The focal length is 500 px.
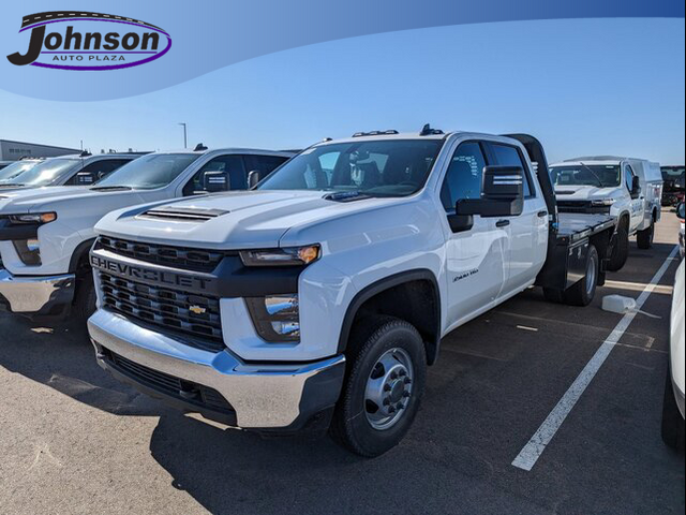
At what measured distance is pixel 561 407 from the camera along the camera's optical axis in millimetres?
3635

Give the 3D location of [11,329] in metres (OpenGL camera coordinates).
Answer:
(-3.65, -0.80, -5.48)

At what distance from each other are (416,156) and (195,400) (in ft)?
7.52

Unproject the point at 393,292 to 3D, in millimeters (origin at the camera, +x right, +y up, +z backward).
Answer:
(322, -220, -3152)

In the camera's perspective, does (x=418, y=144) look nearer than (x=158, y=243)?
No

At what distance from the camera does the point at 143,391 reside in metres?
2.78

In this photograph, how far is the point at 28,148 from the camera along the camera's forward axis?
41.1 m

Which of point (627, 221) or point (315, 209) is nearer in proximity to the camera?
point (315, 209)

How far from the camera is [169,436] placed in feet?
10.8

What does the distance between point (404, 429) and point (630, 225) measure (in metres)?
8.62

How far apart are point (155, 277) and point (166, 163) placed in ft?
13.7

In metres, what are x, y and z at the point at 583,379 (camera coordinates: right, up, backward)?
(1.99, -1.01, -4.12)

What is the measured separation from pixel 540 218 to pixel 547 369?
1476 millimetres

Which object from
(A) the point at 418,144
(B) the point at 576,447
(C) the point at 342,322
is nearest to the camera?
(C) the point at 342,322

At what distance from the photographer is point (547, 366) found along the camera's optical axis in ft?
14.4

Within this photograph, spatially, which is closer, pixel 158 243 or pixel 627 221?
pixel 158 243

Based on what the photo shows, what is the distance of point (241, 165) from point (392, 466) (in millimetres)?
4939

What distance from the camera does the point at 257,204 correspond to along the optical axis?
3.08 m

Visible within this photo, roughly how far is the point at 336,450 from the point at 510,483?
1.03 m

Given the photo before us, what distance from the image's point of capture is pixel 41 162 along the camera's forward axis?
31.1 ft

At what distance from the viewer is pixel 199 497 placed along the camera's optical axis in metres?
2.66

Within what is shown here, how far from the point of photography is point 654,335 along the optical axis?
17.2ft

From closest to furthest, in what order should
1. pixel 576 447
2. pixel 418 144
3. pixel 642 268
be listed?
pixel 576 447
pixel 418 144
pixel 642 268
